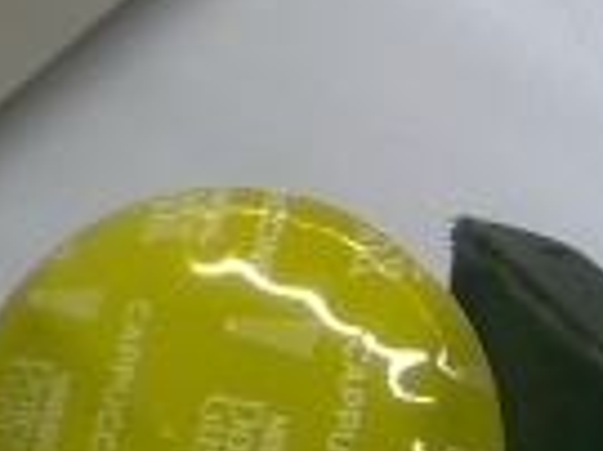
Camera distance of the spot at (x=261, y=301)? 3.6 inches.
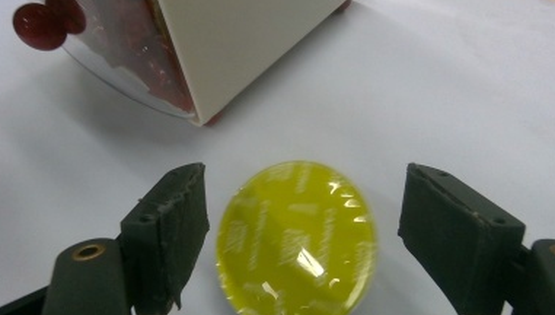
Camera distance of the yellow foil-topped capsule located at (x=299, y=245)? 3.7 inches.
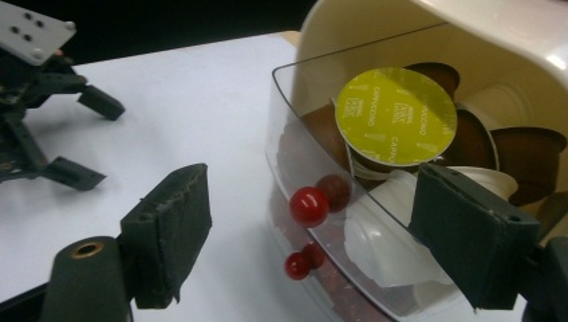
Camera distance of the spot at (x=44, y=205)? 9.6 inches.
